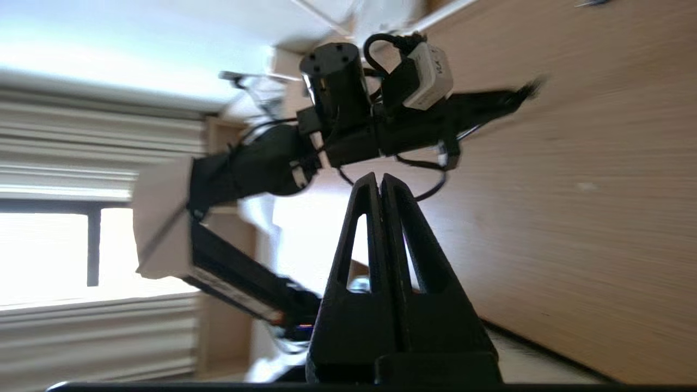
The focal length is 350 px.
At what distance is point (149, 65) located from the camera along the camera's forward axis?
4.378 feet

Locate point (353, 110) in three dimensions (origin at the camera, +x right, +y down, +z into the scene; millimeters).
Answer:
(6, -82, 338)

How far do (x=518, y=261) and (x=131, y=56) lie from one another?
4.619ft

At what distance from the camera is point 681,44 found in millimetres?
292

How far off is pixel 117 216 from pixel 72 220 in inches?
9.16

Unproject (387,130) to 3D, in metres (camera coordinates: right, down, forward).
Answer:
(0.038, -0.064, 0.341)

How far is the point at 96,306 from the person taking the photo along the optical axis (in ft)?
6.90

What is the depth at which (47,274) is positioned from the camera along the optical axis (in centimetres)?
210.5

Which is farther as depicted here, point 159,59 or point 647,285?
point 159,59

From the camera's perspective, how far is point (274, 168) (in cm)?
38.7

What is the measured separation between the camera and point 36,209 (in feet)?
6.80

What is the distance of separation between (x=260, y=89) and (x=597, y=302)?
1354 millimetres

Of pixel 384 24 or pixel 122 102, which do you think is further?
pixel 122 102

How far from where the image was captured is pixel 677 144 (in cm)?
29.1

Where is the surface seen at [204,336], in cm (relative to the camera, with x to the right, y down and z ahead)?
(-96.9, 94.8, 240.3)

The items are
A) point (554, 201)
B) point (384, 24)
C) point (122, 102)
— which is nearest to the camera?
point (554, 201)

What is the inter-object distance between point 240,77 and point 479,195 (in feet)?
3.96

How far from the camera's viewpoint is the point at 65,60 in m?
1.35

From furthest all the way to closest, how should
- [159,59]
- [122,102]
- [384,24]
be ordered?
[122,102] > [159,59] > [384,24]

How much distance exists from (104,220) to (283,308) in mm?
2197

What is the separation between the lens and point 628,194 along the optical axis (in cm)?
32.1

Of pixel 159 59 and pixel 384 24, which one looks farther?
pixel 159 59

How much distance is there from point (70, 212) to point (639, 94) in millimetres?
2678
